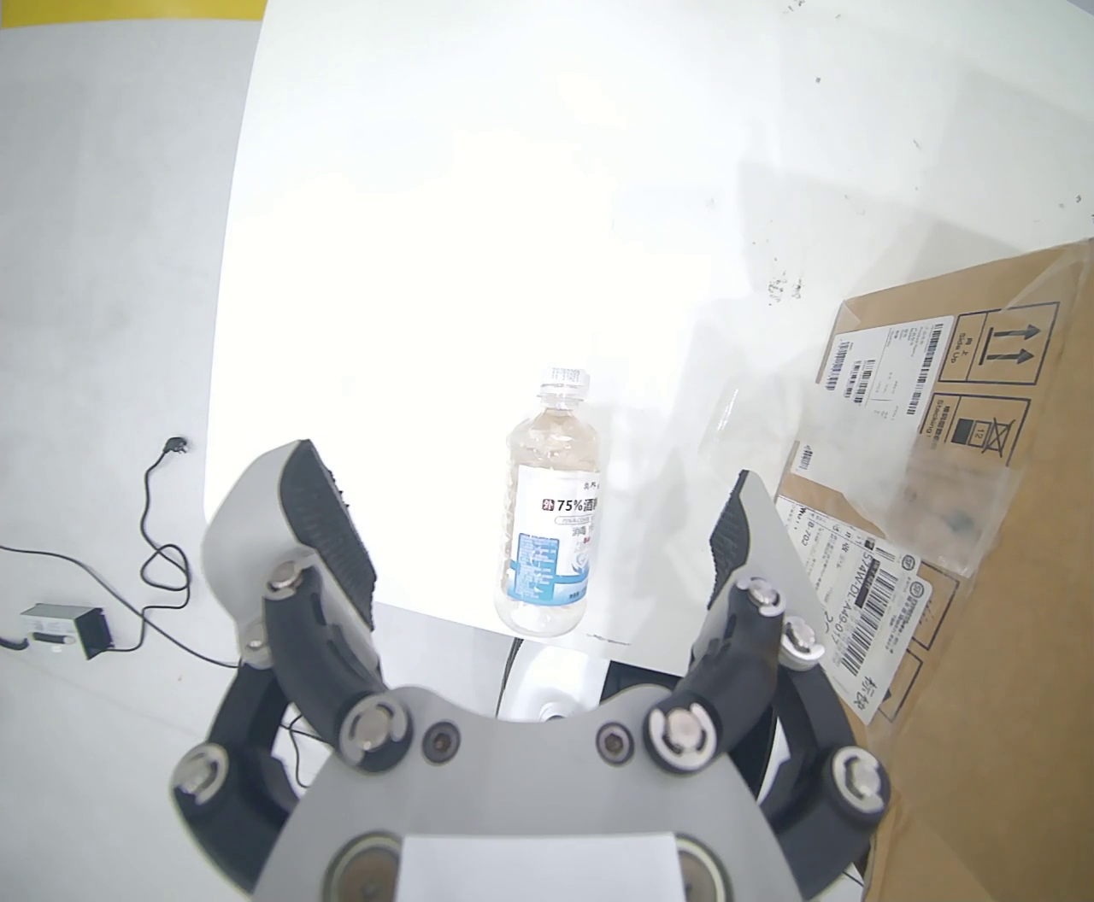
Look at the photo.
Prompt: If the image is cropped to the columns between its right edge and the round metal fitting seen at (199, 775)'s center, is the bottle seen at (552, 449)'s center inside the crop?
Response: yes

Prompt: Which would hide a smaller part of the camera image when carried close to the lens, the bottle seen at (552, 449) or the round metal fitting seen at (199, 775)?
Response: the round metal fitting

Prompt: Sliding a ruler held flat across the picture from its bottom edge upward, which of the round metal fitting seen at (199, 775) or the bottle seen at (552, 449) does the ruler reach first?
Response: the round metal fitting

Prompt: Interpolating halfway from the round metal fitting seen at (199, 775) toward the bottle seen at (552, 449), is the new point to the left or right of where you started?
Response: right

